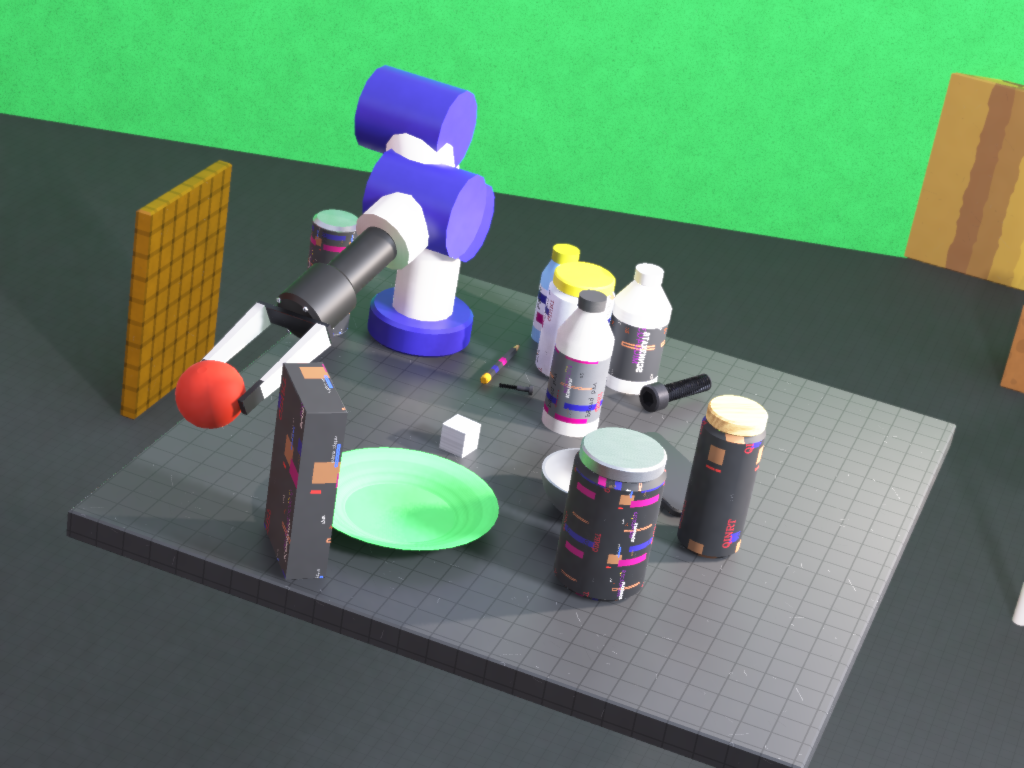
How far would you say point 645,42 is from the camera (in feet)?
16.629

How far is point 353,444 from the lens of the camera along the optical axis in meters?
2.152

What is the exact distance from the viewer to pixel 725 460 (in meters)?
2.005

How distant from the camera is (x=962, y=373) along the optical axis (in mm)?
4740

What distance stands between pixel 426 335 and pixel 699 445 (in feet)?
1.392

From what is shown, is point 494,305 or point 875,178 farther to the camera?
point 875,178

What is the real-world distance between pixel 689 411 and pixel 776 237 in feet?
9.878

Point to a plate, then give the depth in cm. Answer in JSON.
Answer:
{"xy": [411, 500], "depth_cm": 206.4}

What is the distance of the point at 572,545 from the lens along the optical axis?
1947 millimetres

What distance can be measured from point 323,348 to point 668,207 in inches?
130.27

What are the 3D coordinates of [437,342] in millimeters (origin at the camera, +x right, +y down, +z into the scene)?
(-82, -46, 2338)

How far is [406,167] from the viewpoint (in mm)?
2134

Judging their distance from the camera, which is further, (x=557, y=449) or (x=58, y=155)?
(x=58, y=155)

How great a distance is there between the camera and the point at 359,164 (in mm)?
5242

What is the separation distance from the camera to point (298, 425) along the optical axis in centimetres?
186.2

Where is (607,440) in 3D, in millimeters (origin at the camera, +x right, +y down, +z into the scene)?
(87, 51, 1939)

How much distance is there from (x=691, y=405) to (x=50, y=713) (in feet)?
4.290

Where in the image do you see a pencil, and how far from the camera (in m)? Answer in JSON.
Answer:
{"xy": [499, 365], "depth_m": 2.340}

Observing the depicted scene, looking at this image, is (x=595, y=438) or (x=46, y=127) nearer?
(x=595, y=438)
